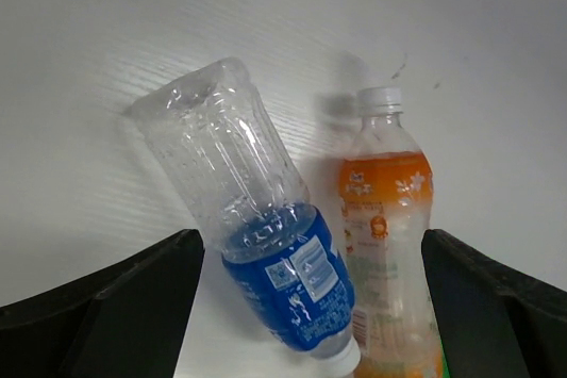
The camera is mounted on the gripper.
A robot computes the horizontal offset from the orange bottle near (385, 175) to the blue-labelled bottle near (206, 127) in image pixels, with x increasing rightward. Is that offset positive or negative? Negative.
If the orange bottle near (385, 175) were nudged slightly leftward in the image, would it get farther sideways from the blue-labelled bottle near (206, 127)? No.
